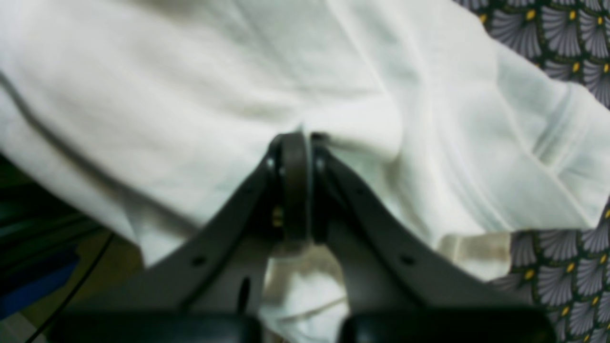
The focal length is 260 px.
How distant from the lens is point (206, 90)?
4.84 inches

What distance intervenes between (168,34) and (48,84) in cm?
6.0

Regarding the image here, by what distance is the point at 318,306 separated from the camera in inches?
4.97

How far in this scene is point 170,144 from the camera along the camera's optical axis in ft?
0.416

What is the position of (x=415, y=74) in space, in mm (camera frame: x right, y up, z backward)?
(51, 45, -120)

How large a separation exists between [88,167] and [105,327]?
5.00 inches

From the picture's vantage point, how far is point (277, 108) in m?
0.117

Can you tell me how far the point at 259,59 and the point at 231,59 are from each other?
0.56 inches

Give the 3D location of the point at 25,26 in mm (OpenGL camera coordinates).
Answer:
(-126, 65, -114)

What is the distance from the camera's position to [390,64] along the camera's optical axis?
0.382 feet

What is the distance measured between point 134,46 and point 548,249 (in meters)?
0.241

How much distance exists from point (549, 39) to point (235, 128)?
0.538 ft

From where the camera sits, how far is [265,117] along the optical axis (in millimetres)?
118

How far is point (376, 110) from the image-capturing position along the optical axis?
11.5 cm

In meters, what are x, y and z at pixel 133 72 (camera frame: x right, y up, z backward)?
(-0.084, 0.048, -0.127)

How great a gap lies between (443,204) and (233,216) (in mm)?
100

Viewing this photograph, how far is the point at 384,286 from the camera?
0.058 meters

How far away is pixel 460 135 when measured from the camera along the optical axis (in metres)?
0.122
